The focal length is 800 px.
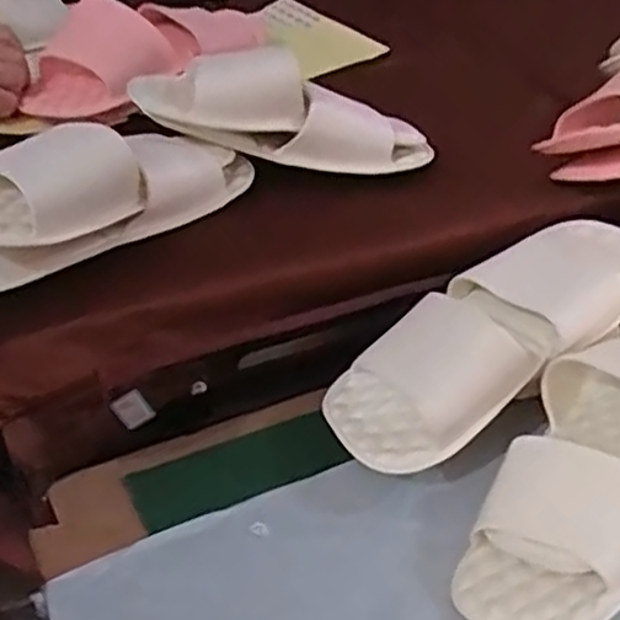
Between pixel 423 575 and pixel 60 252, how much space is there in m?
0.30

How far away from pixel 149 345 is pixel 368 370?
0.16m

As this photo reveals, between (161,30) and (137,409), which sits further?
(161,30)

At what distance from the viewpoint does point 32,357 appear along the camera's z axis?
473 mm

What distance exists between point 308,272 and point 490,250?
15.0cm

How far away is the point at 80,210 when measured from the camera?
49.2 centimetres

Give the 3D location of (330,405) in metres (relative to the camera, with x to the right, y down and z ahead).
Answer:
(0.013, 0.065, 0.545)

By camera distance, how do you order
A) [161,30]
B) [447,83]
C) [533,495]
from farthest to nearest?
[447,83]
[161,30]
[533,495]

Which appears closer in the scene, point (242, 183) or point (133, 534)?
point (133, 534)

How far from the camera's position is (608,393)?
571 millimetres

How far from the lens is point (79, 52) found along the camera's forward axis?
70.6cm

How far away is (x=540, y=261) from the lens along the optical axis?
60.1 cm

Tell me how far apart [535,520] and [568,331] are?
0.14m

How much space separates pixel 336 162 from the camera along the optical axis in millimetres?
617

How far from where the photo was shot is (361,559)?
0.49 m

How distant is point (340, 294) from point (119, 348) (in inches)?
6.13

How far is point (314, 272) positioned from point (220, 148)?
128 millimetres

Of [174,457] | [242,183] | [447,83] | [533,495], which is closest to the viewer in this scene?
[533,495]

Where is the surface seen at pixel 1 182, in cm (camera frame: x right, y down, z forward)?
(-19.6, -8.1, 50.4)

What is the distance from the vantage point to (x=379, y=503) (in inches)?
20.44

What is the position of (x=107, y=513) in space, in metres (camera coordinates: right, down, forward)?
(-0.131, 0.132, 0.508)

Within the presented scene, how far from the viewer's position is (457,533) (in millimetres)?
508

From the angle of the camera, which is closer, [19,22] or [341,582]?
[341,582]
